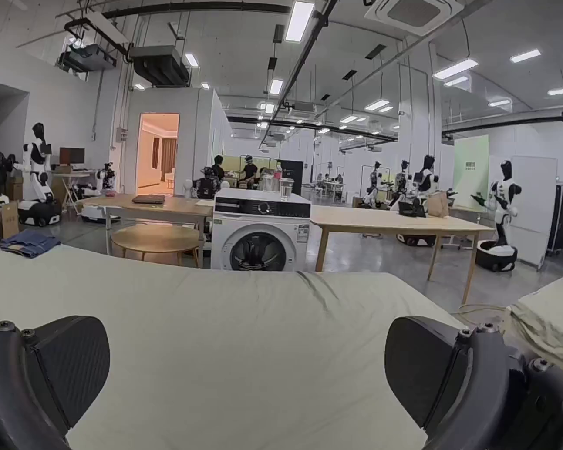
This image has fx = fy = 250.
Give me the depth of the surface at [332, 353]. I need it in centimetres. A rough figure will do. 59
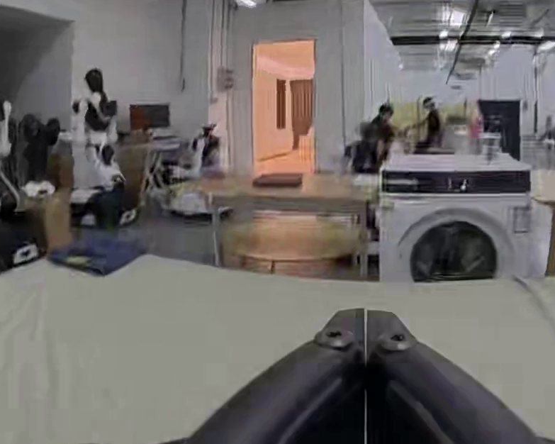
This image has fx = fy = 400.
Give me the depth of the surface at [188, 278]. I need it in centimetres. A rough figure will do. 122
